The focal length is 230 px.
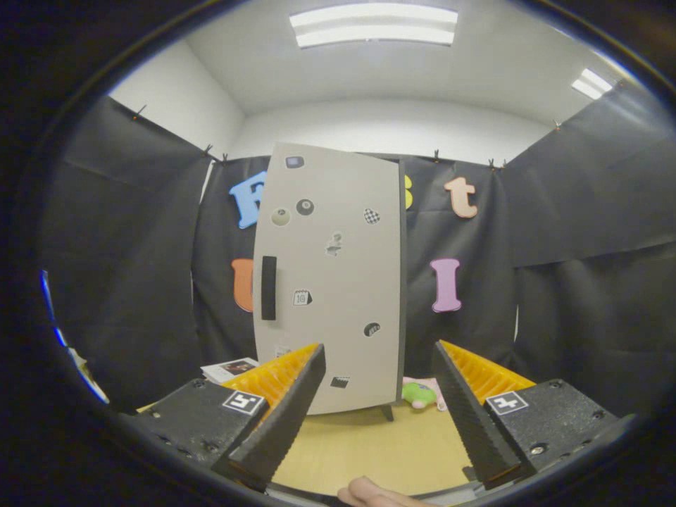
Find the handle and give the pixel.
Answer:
(268, 287)

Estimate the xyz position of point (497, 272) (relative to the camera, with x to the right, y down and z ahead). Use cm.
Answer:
(90.8, 11.7, 109.5)

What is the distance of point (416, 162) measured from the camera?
1.268 meters

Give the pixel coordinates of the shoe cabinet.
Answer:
[330, 282]

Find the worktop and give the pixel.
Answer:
[369,451]

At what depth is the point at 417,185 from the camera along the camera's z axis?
4.102 ft

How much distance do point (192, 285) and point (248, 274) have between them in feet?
1.287

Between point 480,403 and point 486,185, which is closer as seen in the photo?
point 480,403

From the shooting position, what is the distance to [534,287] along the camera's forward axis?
0.902 m

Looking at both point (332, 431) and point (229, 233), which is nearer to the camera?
point (332, 431)

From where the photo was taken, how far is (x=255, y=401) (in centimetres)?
7.3

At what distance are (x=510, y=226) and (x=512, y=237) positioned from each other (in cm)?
8.6

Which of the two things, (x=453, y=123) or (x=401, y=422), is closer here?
(x=401, y=422)

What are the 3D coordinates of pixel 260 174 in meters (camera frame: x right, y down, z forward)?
(-0.463, -0.515, 1.215)

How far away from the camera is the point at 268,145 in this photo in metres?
1.728

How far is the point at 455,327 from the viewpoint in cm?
110.2

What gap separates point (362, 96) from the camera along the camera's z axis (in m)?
1.734

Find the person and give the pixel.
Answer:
(369,493)

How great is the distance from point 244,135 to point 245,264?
1.596m

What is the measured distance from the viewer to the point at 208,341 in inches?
41.84

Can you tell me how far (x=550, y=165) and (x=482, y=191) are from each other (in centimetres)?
51.7

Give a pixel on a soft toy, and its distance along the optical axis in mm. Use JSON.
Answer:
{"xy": [420, 394], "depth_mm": 638}
